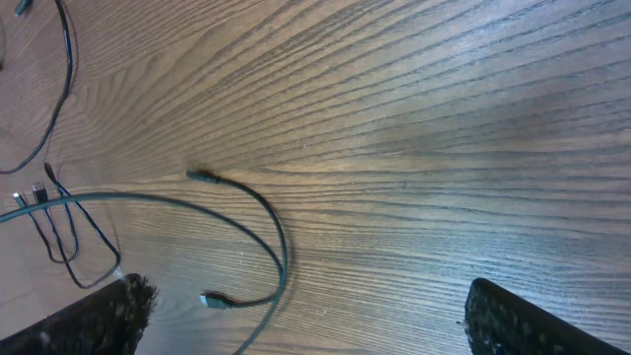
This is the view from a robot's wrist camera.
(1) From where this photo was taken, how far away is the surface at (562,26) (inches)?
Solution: Depth: 5.9 inches.
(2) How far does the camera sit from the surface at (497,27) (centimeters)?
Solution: Depth: 16.4 centimeters.
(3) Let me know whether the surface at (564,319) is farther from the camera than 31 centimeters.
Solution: no
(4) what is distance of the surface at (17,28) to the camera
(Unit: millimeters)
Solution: The camera is 438 millimeters from the surface at (17,28).
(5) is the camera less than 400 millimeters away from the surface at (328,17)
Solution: yes
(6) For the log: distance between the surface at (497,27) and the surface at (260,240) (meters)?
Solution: It's about 0.240 meters.
